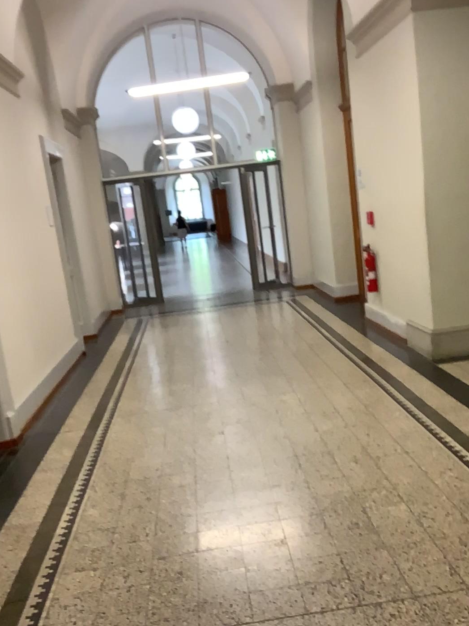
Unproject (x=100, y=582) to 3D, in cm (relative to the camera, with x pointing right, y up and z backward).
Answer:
(-56, -113, -298)

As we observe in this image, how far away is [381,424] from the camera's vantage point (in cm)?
447

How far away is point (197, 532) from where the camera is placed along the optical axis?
3.33 meters

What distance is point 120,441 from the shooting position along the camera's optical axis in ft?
15.8

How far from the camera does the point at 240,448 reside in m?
4.38

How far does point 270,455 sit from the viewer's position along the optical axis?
421 centimetres

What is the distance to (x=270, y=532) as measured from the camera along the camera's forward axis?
10.6ft

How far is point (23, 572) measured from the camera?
10.3 ft

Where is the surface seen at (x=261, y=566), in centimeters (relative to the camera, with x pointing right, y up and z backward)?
(11, -105, -294)

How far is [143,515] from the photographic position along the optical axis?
141 inches

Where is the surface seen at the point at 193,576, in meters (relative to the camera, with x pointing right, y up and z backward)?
(-0.17, -1.09, -2.93)

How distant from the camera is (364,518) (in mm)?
3256
